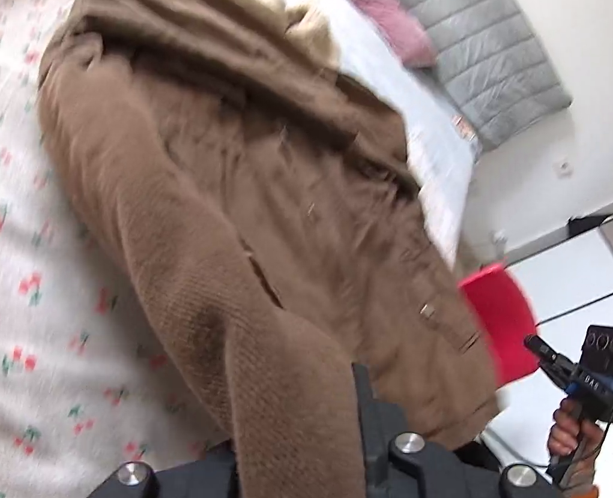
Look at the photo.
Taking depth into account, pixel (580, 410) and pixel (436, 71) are 1.6 meters apart.
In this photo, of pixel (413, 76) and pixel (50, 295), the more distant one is pixel (413, 76).
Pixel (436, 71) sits 1.5 meters from the camera.
